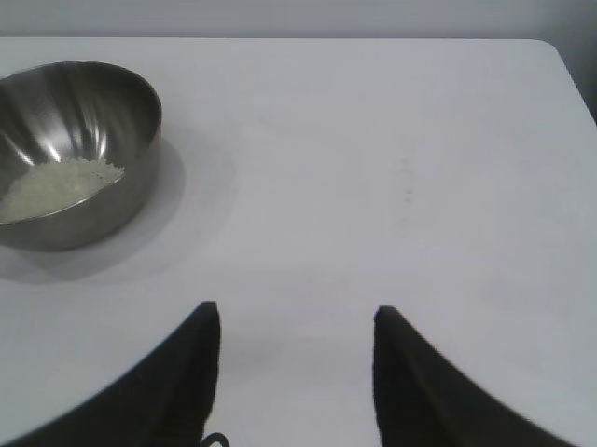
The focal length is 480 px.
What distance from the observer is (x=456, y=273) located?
40.0cm

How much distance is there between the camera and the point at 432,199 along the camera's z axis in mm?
456

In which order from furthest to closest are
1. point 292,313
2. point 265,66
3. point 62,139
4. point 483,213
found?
point 265,66 > point 62,139 > point 483,213 > point 292,313

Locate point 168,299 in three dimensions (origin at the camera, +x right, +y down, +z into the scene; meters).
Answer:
(-0.111, 0.072, 0.400)

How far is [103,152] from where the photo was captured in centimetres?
51.4

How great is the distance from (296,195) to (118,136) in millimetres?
204

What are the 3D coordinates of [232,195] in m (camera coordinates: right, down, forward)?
(-0.069, -0.018, 0.477)

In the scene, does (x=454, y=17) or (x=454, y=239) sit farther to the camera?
(x=454, y=17)

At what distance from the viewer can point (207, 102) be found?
0.59 m

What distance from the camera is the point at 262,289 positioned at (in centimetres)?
40.1

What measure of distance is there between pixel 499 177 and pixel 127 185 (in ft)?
1.14

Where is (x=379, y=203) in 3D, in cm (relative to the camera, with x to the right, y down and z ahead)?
(7.4, -0.9, 45.7)

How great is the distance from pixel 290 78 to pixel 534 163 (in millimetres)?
304

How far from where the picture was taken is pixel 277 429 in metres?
0.33

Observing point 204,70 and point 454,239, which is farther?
point 204,70

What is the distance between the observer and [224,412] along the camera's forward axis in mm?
335

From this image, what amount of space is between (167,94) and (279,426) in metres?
0.43

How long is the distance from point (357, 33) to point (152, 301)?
1.630 feet

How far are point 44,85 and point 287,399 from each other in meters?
0.40

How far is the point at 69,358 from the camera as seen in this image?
0.37 metres

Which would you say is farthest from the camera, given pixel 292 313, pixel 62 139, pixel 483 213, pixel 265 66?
pixel 265 66

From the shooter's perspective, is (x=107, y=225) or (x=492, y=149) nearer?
(x=107, y=225)

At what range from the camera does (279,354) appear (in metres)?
0.36
